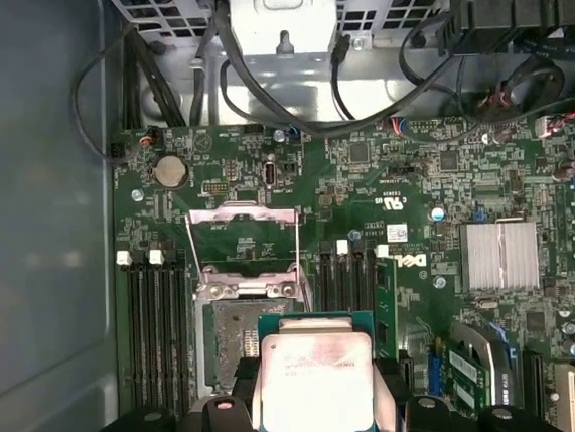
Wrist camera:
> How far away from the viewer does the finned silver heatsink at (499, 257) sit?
Depth: 9.6 inches.
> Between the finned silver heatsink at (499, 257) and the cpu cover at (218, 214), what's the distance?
About 7.1 inches.
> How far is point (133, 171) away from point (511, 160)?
Close to 9.8 inches.
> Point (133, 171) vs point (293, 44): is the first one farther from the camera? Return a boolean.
true
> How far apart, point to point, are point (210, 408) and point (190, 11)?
Just about 8.8 inches.
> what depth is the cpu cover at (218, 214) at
It's roughly 10.2 inches from the lens.
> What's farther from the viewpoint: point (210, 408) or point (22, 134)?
Point (22, 134) lies farther out.
